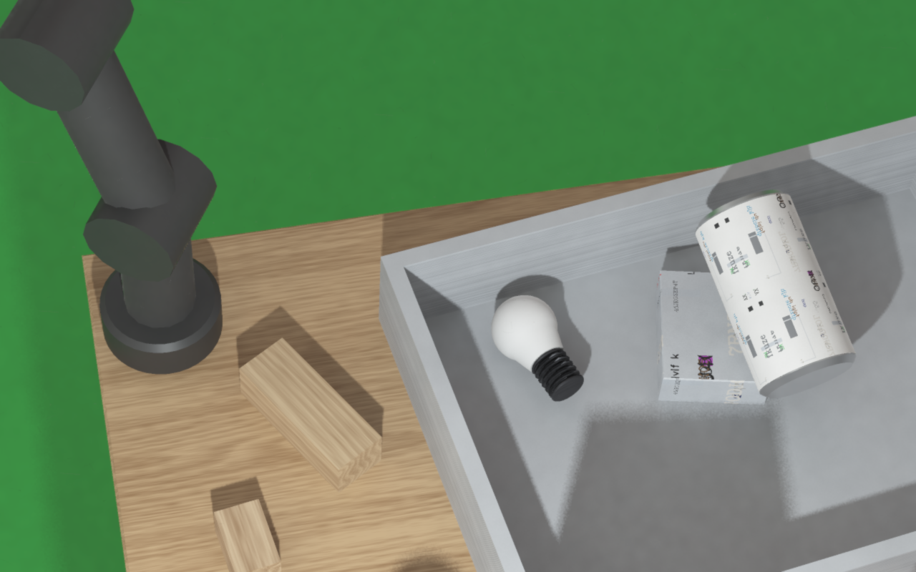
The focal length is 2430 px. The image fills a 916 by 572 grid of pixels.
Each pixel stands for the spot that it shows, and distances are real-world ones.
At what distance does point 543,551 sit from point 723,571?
115 mm

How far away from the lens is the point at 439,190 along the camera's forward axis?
107.39 inches

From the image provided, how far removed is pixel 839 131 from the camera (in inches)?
110.17

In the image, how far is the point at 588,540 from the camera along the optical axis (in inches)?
60.81

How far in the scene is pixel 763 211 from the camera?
1.55 metres

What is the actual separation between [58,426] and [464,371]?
3.370 feet

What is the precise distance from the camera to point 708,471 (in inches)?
62.03

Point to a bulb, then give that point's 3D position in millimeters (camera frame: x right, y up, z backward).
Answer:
(535, 344), at (50, -38, -1581)

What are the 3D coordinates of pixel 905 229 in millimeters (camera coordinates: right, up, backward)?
(311, 40, -1688)

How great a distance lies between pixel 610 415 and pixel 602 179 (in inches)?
46.06

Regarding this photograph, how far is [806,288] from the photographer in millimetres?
1539

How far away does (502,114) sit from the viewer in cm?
279.0

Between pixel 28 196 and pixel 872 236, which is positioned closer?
pixel 872 236

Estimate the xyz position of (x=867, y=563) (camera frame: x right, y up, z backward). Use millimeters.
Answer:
(247, -167, -1464)

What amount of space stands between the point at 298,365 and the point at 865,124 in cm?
138.0

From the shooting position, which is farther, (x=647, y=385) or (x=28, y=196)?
(x=28, y=196)

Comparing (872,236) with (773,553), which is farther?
(872,236)

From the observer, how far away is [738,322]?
1.55m

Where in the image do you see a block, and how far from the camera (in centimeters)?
[310, 415], 155.3 centimeters
